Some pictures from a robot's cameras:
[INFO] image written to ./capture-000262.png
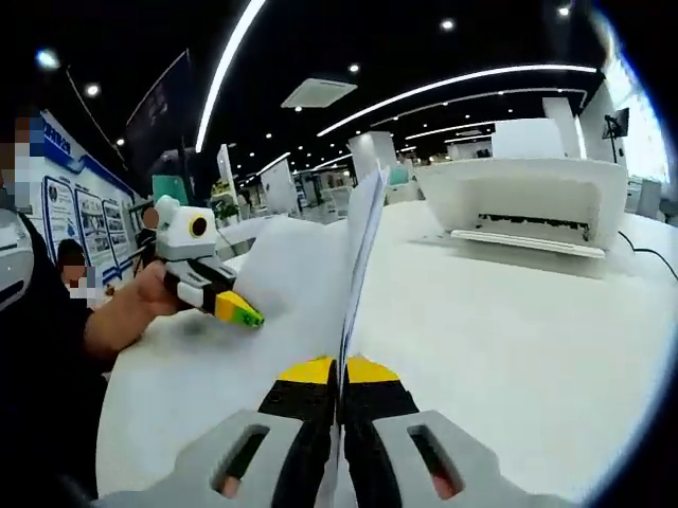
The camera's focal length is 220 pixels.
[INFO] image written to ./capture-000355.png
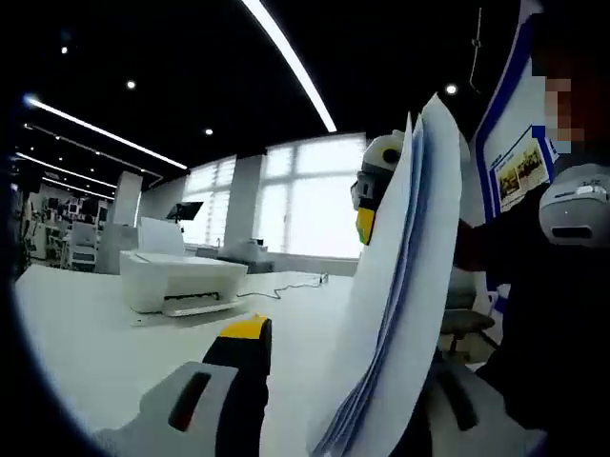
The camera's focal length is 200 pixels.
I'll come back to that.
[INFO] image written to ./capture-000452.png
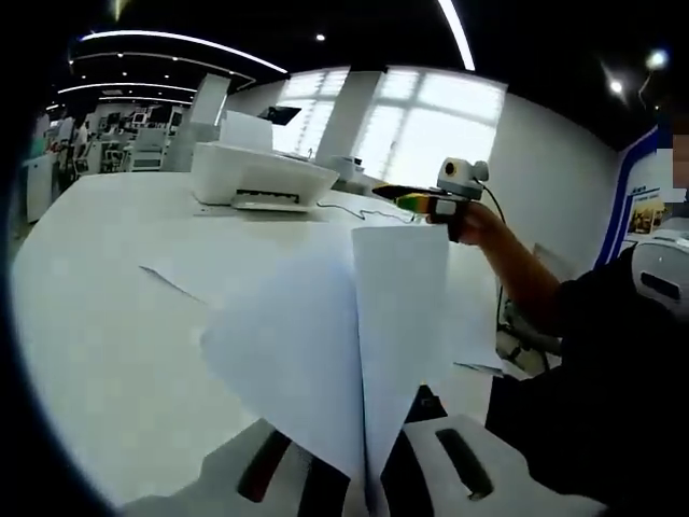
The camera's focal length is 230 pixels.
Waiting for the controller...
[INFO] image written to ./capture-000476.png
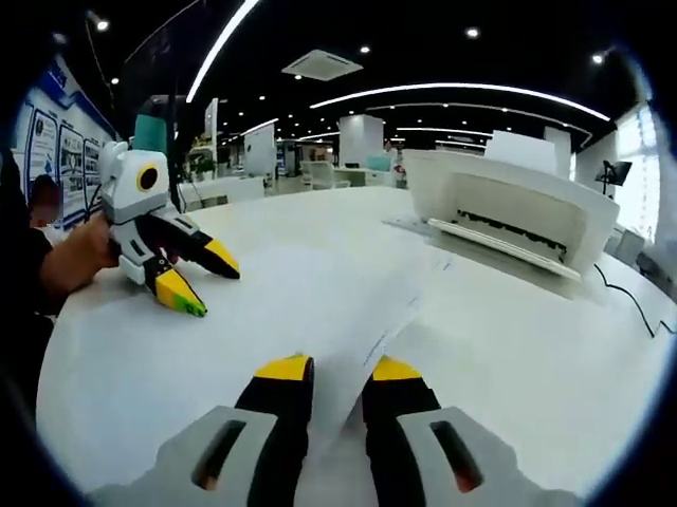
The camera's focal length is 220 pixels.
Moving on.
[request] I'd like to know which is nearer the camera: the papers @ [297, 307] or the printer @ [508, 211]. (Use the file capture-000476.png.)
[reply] It looks like the papers is nearer.
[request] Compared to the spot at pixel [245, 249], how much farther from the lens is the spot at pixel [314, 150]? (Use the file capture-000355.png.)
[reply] Around 45 cm, I think.
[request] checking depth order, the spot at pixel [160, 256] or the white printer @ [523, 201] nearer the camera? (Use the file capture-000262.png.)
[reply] Should be the spot at pixel [160, 256].
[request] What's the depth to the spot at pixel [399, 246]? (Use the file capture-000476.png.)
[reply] 31 cm.
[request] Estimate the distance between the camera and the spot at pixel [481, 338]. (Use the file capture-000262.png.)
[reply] Depth: 15 cm.
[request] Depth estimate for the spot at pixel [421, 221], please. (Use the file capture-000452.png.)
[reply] Its depth is about 155 cm.
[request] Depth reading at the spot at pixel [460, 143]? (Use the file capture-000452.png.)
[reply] Around 217 cm.
